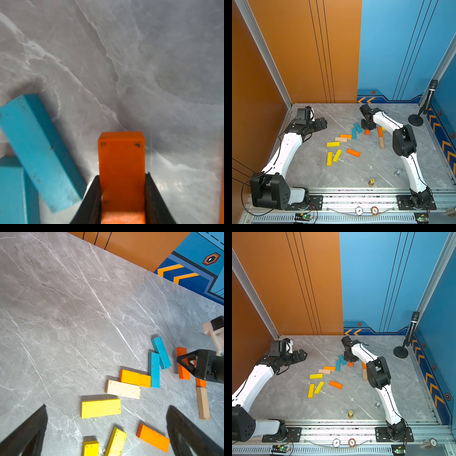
**Question:** Which would the camera see as farther away: point (120, 188) or point (29, 68)?
[A] point (120, 188)
[B] point (29, 68)
**Answer:** B

**Question:** Compute the depth of point (40, 86) in camera coordinates.
[A] 31.2 centimeters
[B] 19.1 centimeters
[C] 11.7 centimeters
[D] 51.0 centimeters
**Answer:** C

**Question:** Let me know the depth of the orange block at (121, 155).
[A] 12.3 centimeters
[B] 8.4 centimeters
**Answer:** B

**Question:** depth check: point (82, 116) beyond point (121, 209)?
[A] Yes
[B] No
**Answer:** A

